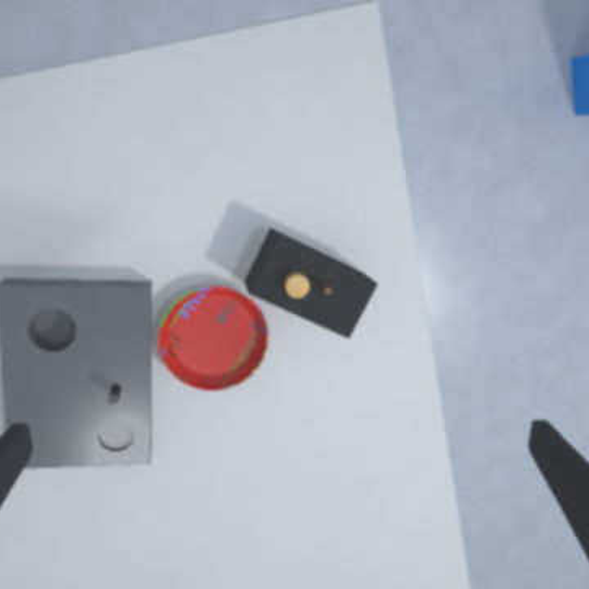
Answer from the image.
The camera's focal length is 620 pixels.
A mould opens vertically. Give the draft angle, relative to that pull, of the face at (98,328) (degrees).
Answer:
90°
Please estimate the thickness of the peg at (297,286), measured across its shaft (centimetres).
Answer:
1.4 centimeters
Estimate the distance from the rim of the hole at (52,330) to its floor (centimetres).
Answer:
1.7 centimeters
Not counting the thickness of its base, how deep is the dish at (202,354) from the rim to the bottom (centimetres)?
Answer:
0.9 centimeters
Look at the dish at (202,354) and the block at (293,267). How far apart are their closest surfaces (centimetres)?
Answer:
0.5 centimeters
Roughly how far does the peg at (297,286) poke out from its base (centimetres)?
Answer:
0.8 centimeters
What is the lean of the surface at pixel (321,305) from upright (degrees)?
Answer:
90°
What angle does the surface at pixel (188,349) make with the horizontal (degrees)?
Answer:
0°
